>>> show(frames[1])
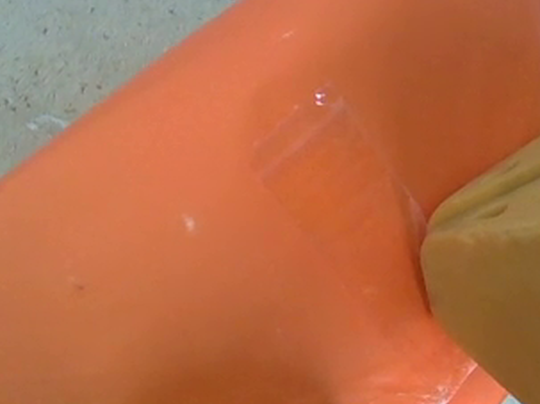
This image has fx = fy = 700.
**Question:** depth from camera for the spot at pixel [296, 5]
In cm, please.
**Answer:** Measured from the camera, the spot at pixel [296, 5] is 9.8 centimeters away.

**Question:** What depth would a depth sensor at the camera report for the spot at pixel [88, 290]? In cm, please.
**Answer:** The z-distance from the camera to the spot at pixel [88, 290] is 8.3 centimeters.

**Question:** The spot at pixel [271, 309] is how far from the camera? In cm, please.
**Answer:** The range from the camera to the spot at pixel [271, 309] is 9.2 centimeters.

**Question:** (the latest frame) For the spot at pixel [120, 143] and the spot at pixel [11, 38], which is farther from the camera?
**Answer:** Depth comparison of the spot at pixel [120, 143] and the spot at pixel [11, 38]: the farther is the spot at pixel [11, 38].

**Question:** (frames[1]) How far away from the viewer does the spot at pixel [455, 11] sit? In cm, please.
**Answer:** Measured from the camera, the spot at pixel [455, 11] is 10.6 centimeters away.

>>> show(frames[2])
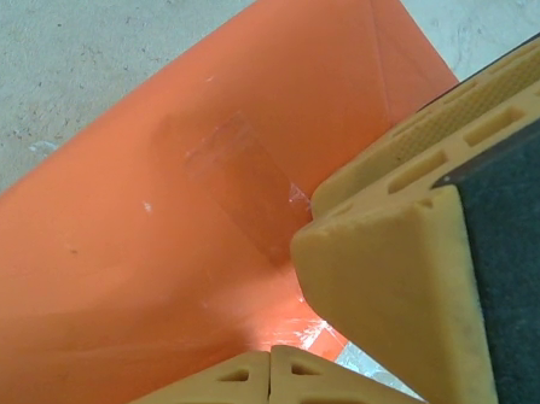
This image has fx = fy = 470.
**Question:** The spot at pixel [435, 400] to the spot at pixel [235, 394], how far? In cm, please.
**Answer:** Measured point to point, the spot at pixel [435, 400] and the spot at pixel [235, 394] are 2.9 centimeters apart.

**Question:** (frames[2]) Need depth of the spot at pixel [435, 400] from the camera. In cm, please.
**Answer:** From where the picture was taken, the spot at pixel [435, 400] is about 6.6 centimeters away.

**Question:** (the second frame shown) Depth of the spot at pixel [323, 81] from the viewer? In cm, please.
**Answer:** Seen from the camera, the spot at pixel [323, 81] lies at a depth of 10.5 centimeters.

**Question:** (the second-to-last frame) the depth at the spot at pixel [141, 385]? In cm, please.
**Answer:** The photo places the spot at pixel [141, 385] at a depth of 8.4 centimeters.

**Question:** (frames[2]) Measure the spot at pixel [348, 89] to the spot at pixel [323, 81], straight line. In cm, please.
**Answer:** The 3D distance between the spot at pixel [348, 89] and the spot at pixel [323, 81] comes to 0.7 centimeters.

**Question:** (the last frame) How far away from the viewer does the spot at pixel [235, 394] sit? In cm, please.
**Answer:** The z-distance from the camera to the spot at pixel [235, 394] is 7.3 centimeters.

